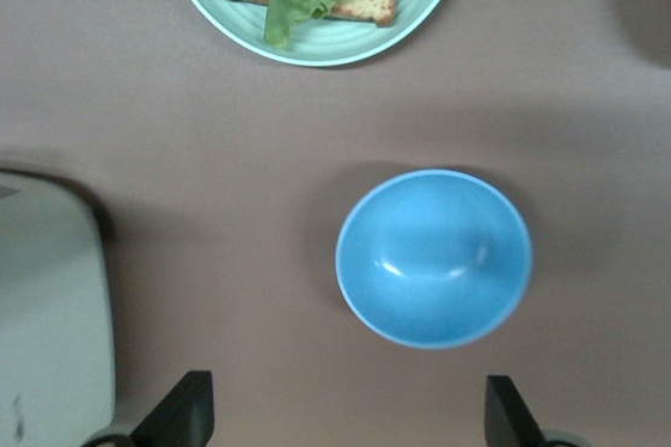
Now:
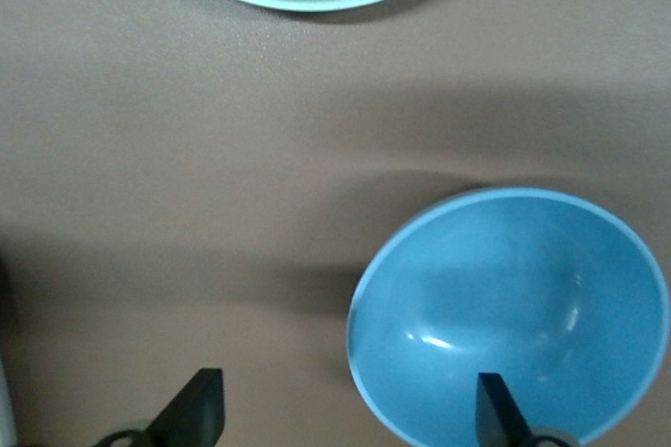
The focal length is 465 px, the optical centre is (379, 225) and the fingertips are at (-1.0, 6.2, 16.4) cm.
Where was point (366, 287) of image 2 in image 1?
[347, 231]
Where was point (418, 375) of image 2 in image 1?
[383, 293]
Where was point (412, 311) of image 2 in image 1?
[378, 251]
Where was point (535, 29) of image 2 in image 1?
[455, 73]
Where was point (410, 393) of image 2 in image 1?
[379, 304]
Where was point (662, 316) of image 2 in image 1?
[525, 254]
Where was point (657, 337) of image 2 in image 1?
[523, 268]
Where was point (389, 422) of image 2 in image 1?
[367, 322]
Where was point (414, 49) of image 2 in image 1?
[381, 86]
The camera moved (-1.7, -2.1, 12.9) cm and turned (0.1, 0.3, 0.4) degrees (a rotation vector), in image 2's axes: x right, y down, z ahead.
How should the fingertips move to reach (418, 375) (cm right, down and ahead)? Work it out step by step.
Match in image 1: (383, 293)
Lens distortion: small
Without the rotation = (383, 293) rotated by (-0.1, -0.3, -0.4) degrees = (381, 294)
Parallax in y = 294 - 375 = -81 px
Pixels from centre = 294 - 225 = 69 px
Depth = (focal length * move down - pixels from centre * move ahead) / parallax = (465 * (-2.1) - 69 * 12.9) / (-81) = (-976.5 - 890.1) / (-81) = -1866.6 / (-81) = 23.0 cm
Right of the camera = (x - centre x) * depth / focal length = (418 - 379) * 23.0 / 465 = 1.9 cm
Down from the camera = (y - centre y) * depth / focal length = (375 - 225) * 23.0 / 465 = 7.4 cm
From the fingertips = (right, down, depth) - fingertips = (1.9, 7.4, 23.0) - (-1.0, 6.2, 16.4) = (2.9, 1.2, 6.6) cm
Between the fingers? no
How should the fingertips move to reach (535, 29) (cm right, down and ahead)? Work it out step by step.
Match in image 1: (455, 73)
Lens distortion: small
Without the rotation = (455, 73) rotated by (-0.1, -0.3, -0.4) degrees = (451, 74)
Parallax in x = 451 - 535 = -84 px
Pixels from centre = 451 - 379 = 72 px
Depth = (focal length * move right - pixels from centre * move ahead) / parallax = (465 * (-1.7) - 72 * 12.9) / (-84) = (-790.5 - 928.8) / (-84) = -1719.3 / (-84) = 20.5 cm
Right of the camera = (x - centre x) * depth / focal length = (535 - 379) * 20.5 / 465 = 6.9 cm
Down from the camera = (y - centre y) * depth / focal length = (29 - 225) * 20.5 / 465 = -8.6 cm
From the fingertips = (right, down, depth) - fingertips = (6.9, -8.6, 20.5) - (-1.0, 6.2, 16.4) = (7.9, -14.8, 4.1) cm
Between the fingers? no
